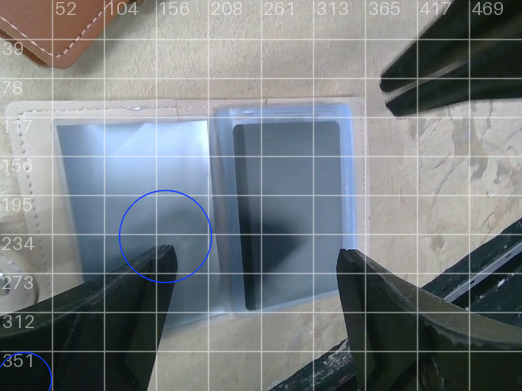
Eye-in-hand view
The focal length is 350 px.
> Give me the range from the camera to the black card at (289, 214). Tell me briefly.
16.9 cm.
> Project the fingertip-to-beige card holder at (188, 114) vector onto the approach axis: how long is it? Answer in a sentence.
The beige card holder at (188, 114) is 4.8 cm ahead.
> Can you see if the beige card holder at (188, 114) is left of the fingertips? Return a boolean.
true
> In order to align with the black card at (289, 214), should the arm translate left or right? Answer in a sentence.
Pretty sure it's right.
